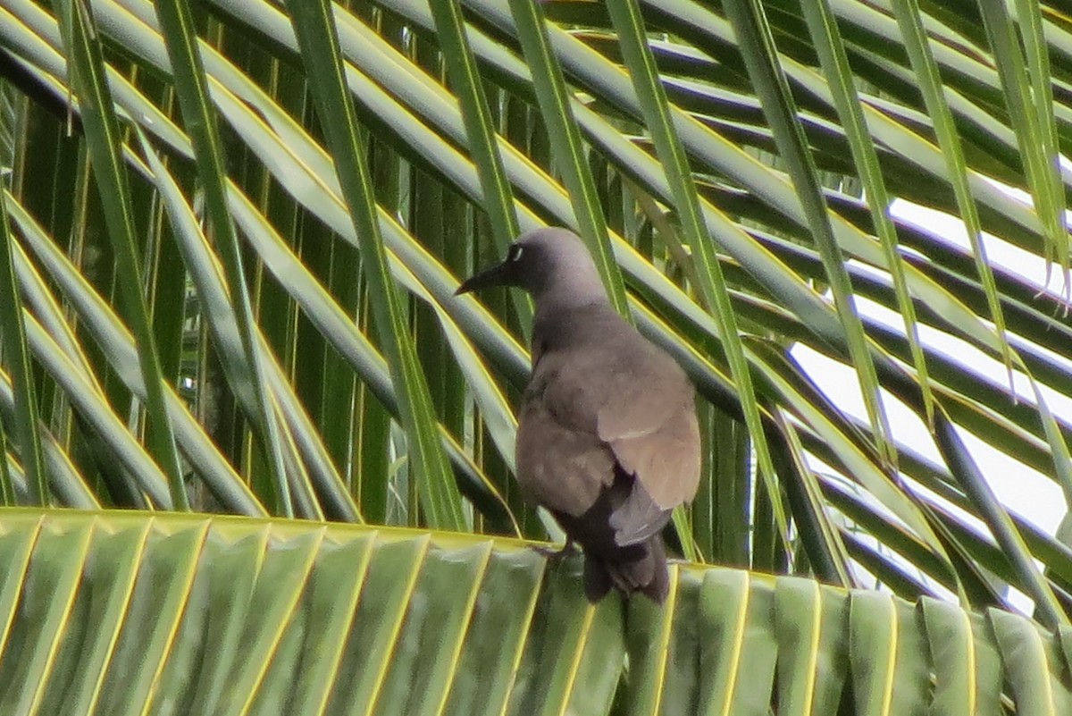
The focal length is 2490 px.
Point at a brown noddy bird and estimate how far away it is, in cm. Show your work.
Position in the image: (598, 418)
Edges: (543, 229), (656, 602)
Size in pixels = √((656 - 543)² + (602 - 229)²) = 390 px
Physical size ≈ 29.0 cm
Depth = focal length × physical size / size in pixels = 2490 × 29.0 / 390 = 185.2 cm
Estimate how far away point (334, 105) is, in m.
1.452
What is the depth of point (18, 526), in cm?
154.0
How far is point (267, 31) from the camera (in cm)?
171.8
